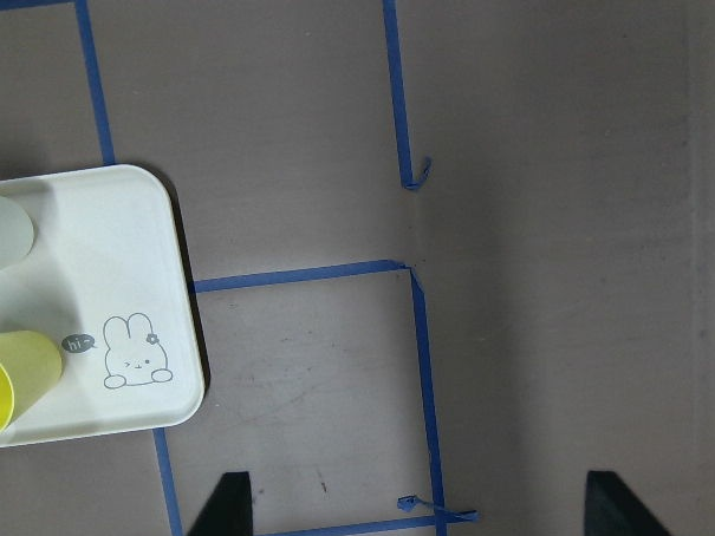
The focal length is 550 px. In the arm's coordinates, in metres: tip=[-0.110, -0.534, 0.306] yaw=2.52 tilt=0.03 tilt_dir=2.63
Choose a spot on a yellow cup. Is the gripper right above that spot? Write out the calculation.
Yellow cup: at (30, 357)
Where the gripper would land: (389, 312)
Error right in the image: about -0.283 m
Error up in the image: about -0.023 m
Image right, in the arm's axes = (cos(yaw), sin(yaw)) = (cos(2.52), sin(2.52)) = (-0.813, 0.582)
Image up, in the arm's axes = (-sin(yaw), cos(yaw)) = (-0.582, -0.813)
Move = error right * image right + error up * image up = -0.283 * (-0.813, 0.582) + (-0.023) * (-0.582, -0.813) = (0.243, -0.146) m
Target = tip + move = (-0.110, -0.534) + (0.243, -0.146) = (0.133, -0.680) m
Length of the move = sqrt(0.243^2 + (-0.146)^2) = 0.283 m
Lined up (within 0.02 m)? 0.283 >= 0.02, so no
